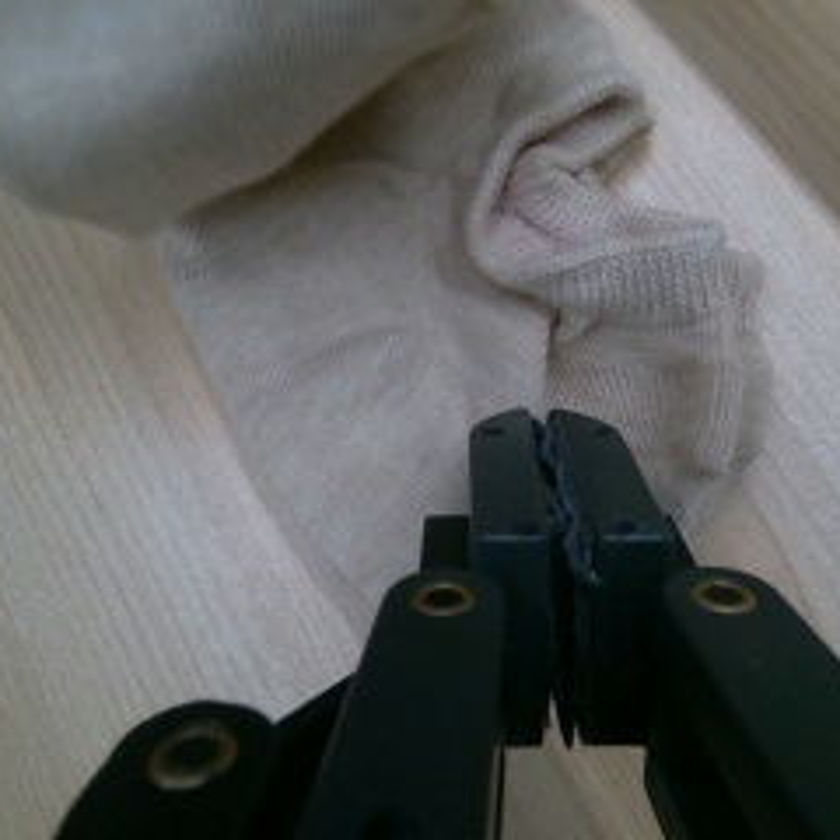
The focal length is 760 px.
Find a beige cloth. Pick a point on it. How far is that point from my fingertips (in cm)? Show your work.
Where the fingertips would meet: at (535, 464), depth ≈ 11.2 cm
Beige cloth: at (358, 152), depth ≈ 12.4 cm
Forward = object depth − fingertip depth = 12.4 − 11.2 = 1.2 cm
Right of the fingertips ≈ -2.8 cm
Down from the fingertips ≈ -5.0 cm
Distance = √(forward² + right² + down²) = √(1.2² + (-2.8)² + (-5.0)²) = 5.9 cm
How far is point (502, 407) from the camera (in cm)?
10.5
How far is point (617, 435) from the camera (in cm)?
8.3
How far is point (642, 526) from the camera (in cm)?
6.2
